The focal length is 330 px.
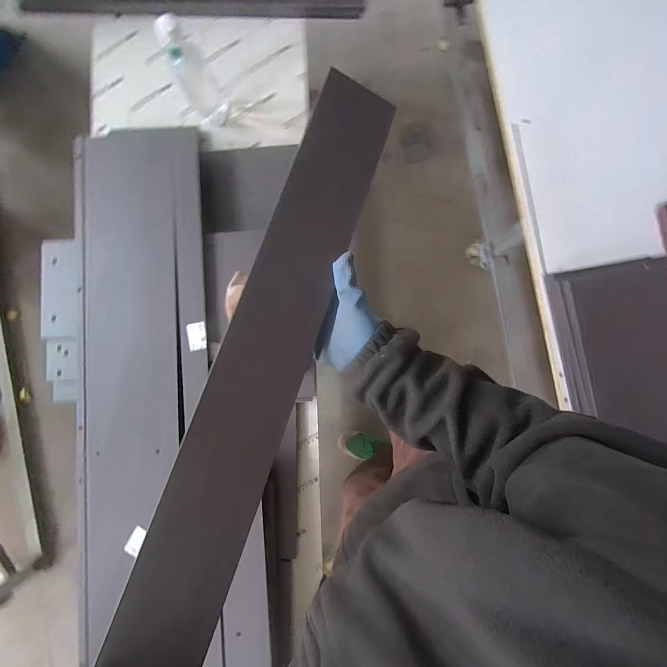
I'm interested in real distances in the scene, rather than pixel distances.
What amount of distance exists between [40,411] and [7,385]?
0.591ft

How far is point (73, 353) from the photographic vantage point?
80.5cm

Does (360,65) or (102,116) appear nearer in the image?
(102,116)

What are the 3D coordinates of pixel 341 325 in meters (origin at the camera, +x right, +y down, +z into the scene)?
(0.009, -0.009, 0.391)

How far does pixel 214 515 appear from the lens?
0.349 meters

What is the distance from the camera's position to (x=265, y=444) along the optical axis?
0.371m

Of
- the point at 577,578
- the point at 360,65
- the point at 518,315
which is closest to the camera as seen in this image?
the point at 577,578

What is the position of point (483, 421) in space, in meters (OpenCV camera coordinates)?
(0.147, 0.086, 0.329)

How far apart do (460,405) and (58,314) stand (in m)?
0.931

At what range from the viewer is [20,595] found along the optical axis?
1467mm

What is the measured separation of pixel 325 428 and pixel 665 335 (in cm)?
102.7

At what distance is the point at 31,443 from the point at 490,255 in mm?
2005

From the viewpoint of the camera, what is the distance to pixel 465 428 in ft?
1.100

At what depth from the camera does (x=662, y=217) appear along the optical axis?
2.663ft

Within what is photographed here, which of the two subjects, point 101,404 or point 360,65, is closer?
point 101,404

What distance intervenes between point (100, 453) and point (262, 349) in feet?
2.094

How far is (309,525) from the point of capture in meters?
0.843

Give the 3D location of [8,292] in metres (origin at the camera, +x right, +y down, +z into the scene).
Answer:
(-1.413, -0.179, 1.421)

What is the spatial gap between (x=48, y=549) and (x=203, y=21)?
2124 mm

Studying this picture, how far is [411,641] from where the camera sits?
193 mm

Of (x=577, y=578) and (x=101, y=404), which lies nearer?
(x=577, y=578)

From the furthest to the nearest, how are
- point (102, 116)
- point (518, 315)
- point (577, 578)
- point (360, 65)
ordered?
point (360, 65) > point (518, 315) > point (102, 116) > point (577, 578)

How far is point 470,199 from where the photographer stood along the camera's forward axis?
135.9 centimetres
